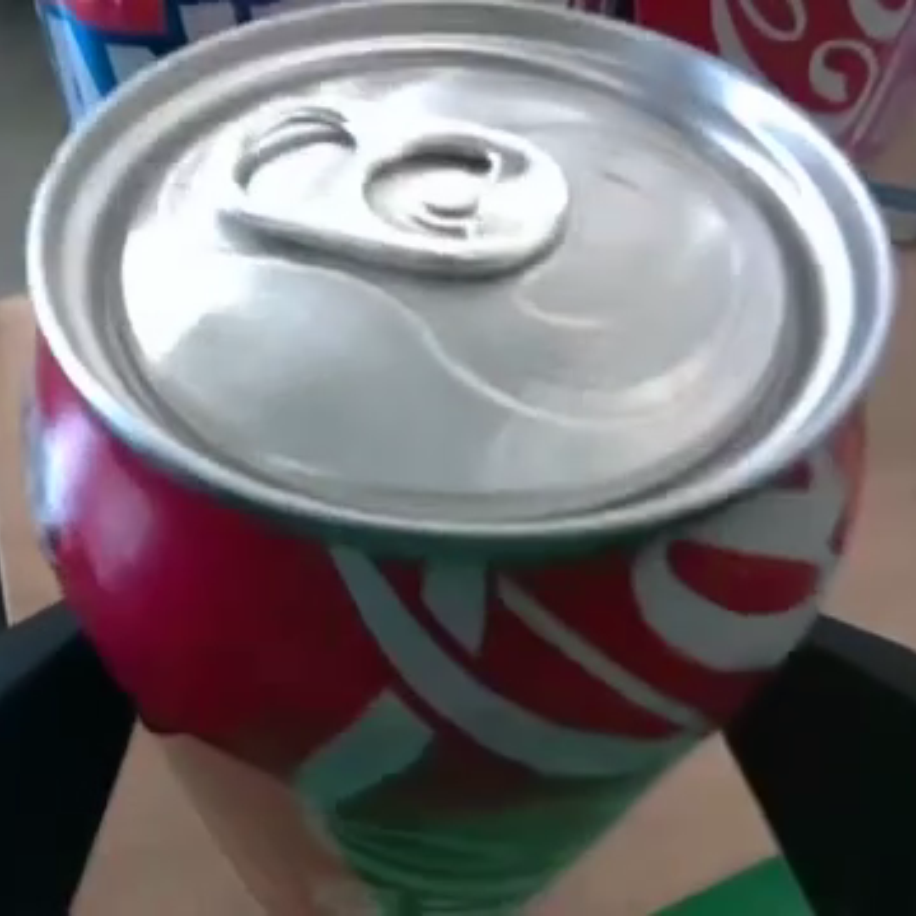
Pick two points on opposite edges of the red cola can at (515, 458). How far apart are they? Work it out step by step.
Physical size ≈ 6.7 cm
Edges: (29, 458), (861, 458)
Size in the image = 861 − 29 = 832 px
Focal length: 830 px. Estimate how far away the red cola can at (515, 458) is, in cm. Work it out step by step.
Distance from the camera = focal length × physical size ÷ size in the image = 830 × 6.7 ÷ 832 = 6.7 cm
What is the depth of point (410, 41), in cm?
7.8
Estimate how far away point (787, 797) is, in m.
0.088
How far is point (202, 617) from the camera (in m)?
0.060
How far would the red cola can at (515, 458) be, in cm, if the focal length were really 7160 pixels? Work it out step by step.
Distance from the camera = focal length × physical size ÷ size in the image = 7160 × 6.7 ÷ 832 = 57.7 cm
